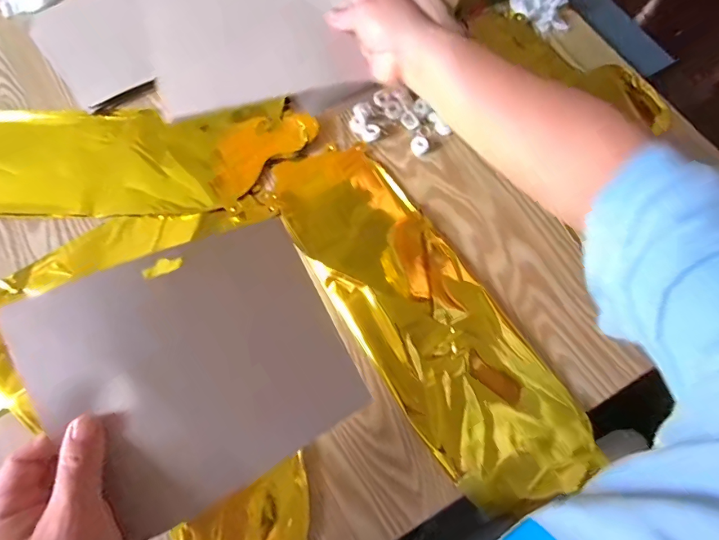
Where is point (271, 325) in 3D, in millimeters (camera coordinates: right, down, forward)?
(-88, 55, 403)

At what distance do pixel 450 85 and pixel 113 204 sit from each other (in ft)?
1.18

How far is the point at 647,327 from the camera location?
0.27 meters

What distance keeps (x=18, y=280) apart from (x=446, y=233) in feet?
1.40

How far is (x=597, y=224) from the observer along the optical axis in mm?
297

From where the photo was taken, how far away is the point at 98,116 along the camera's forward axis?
471 mm

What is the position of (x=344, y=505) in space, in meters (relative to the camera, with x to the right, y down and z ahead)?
(-0.012, 0.196, 0.339)

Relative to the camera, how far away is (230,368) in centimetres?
36.6

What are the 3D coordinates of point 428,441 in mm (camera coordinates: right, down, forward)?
(61, 149, 356)

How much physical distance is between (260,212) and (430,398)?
0.25 m

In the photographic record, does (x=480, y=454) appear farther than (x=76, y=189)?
No

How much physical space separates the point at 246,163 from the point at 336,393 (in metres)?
0.27

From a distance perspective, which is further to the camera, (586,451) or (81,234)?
(81,234)

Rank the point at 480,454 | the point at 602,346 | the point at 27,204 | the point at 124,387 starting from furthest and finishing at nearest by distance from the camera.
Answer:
1. the point at 27,204
2. the point at 602,346
3. the point at 480,454
4. the point at 124,387

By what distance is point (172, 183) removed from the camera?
1.440 feet

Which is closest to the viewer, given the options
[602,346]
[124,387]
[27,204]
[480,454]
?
[124,387]

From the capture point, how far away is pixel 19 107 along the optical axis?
1.569ft

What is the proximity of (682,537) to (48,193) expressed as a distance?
0.59 meters

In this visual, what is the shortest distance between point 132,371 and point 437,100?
325 millimetres

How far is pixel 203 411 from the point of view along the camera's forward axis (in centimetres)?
33.3

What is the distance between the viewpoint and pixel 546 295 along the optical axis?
410 mm

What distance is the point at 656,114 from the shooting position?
0.51 m

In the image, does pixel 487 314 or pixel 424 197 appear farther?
pixel 424 197
